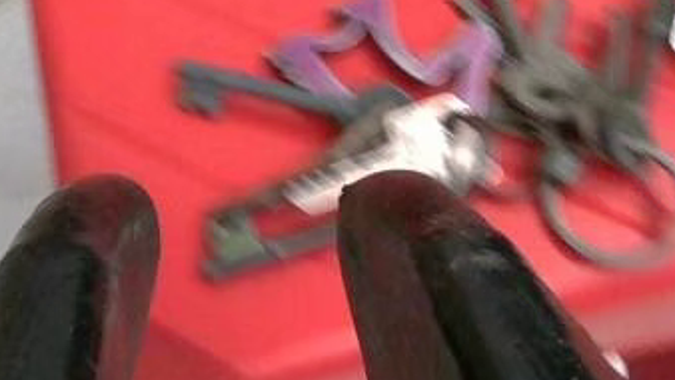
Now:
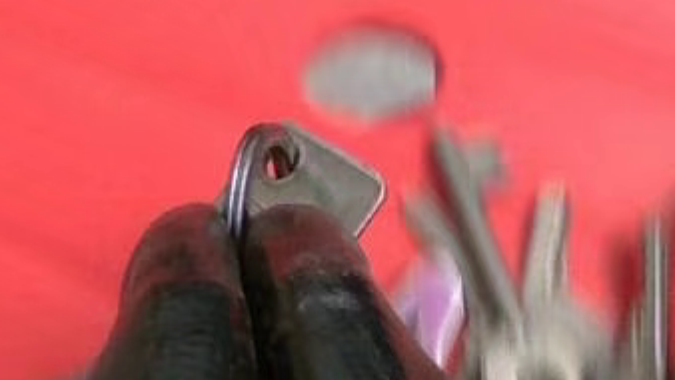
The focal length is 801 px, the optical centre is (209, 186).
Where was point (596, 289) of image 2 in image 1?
[579, 50]
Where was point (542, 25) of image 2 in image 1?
out of view
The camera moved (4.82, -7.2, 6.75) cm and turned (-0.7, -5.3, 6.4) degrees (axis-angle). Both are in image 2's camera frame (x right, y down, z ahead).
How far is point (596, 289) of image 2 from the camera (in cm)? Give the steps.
In image 1: (579, 50)
Lens distortion: small
Without the rotation = (579, 50) rotated by (0.7, 5.3, -6.4) degrees = (655, -14)
Shift in y = -14 - 289 = -303 px
Pixels from centre = -14 - 186 = -200 px
Depth = (focal length * move down - pixels from centre * move ahead) / shift = (801 * (-7.2) - (-200) * 6.75) / (-303) = (-5767.2 - (-1350)) / (-303) = -4417.2 / (-303) = 14.6 cm
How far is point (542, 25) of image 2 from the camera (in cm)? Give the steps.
In image 1: out of view, so can't triangulate
Estimated depth: about 17.6 cm
